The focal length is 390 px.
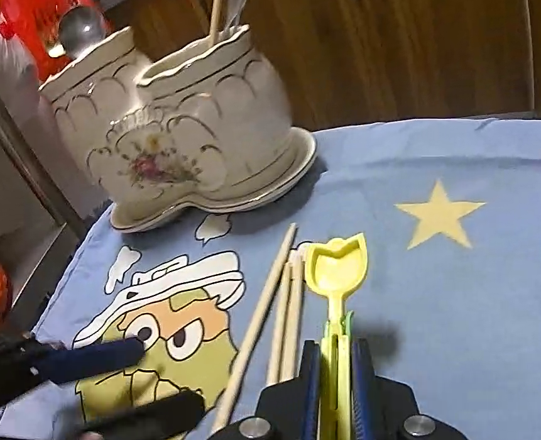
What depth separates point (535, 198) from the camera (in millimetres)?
180

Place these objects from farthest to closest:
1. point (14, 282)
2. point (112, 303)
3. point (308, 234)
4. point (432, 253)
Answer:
1. point (14, 282)
2. point (112, 303)
3. point (308, 234)
4. point (432, 253)

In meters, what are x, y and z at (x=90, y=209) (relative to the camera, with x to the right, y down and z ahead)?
(-0.519, -0.041, 1.025)

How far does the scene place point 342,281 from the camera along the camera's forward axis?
136mm

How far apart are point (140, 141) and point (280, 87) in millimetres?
98

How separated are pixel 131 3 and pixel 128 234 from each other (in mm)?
1004

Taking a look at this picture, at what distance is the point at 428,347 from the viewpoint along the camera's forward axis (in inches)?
5.87

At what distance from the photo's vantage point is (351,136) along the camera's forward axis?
0.959 ft

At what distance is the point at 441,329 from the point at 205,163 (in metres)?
0.164

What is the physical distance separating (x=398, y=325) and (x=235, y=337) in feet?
0.282

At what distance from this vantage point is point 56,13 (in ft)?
2.559

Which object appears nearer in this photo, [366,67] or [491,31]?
[491,31]

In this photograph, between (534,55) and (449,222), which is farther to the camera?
(534,55)

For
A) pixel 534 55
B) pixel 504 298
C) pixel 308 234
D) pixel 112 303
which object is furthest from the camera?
pixel 534 55

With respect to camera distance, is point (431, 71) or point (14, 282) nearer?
point (14, 282)

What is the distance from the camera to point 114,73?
235mm

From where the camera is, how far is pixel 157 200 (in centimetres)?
28.6

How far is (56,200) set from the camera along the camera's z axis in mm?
541

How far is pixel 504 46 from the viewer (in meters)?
0.821

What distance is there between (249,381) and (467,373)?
10.1 centimetres

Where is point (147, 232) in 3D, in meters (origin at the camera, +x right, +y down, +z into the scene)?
(-0.104, 0.009, 0.314)

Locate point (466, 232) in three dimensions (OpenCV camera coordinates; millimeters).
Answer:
(103, 5, 187)

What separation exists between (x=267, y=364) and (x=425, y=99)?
3.380ft
